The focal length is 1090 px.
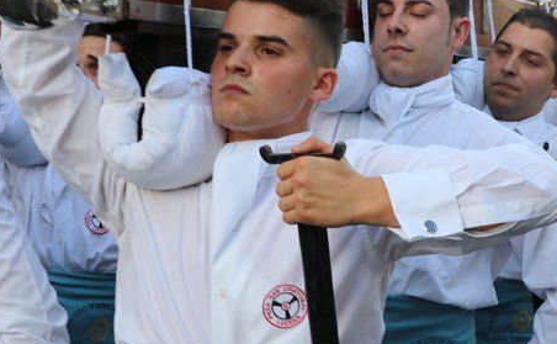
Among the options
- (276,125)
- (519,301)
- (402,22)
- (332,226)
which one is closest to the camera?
(332,226)

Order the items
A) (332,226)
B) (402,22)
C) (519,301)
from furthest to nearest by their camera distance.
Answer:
(519,301) > (402,22) > (332,226)

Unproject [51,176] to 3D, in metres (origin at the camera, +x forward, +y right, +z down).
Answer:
(3.43, -0.70, 0.01)

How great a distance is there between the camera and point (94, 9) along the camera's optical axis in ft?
6.02

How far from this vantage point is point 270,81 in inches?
81.6

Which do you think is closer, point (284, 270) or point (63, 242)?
point (284, 270)

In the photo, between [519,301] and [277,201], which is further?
[519,301]

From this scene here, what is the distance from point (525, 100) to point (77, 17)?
6.89 feet

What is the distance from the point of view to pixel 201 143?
204 cm

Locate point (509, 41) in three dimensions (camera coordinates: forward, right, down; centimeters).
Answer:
(346, 74, -42)

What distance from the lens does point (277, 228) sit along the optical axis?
2.09 metres

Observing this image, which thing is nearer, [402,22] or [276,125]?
[276,125]

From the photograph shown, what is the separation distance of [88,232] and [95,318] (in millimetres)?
259

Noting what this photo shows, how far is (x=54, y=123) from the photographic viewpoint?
204 centimetres

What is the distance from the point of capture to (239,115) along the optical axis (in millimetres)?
2049

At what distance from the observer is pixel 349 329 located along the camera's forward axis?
83.9 inches

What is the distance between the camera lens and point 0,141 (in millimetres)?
3343

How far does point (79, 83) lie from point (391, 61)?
1136mm

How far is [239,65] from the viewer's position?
6.75ft

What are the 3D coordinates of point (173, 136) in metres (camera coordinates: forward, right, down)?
(1.97, -0.19, -0.06)

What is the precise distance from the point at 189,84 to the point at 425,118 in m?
1.10

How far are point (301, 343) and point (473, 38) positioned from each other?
1612mm

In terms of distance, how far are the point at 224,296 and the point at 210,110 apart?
351 millimetres
